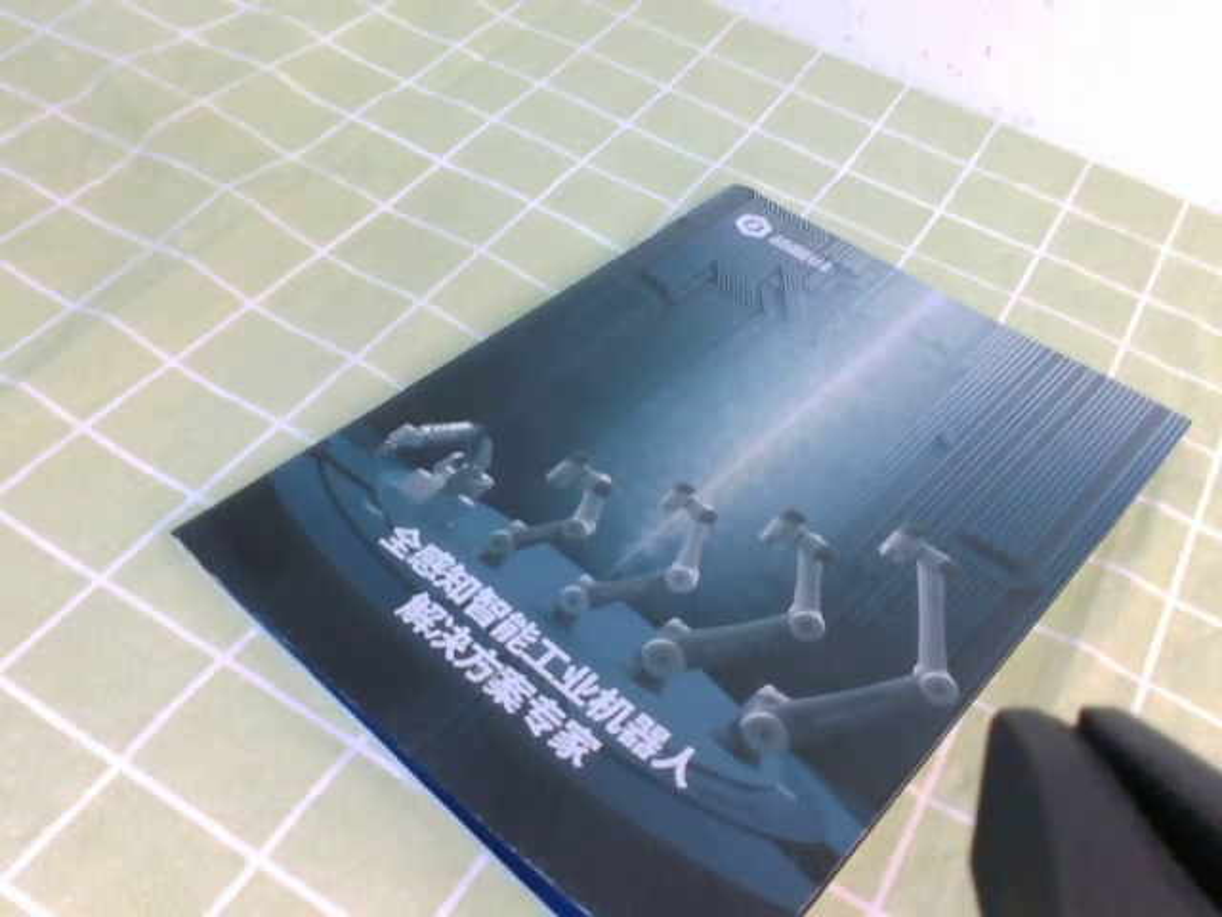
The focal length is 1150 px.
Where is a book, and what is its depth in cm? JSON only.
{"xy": [663, 574], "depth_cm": 36.6}
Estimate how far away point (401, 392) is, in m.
0.405
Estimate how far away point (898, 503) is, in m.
0.397
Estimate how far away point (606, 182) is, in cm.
49.5
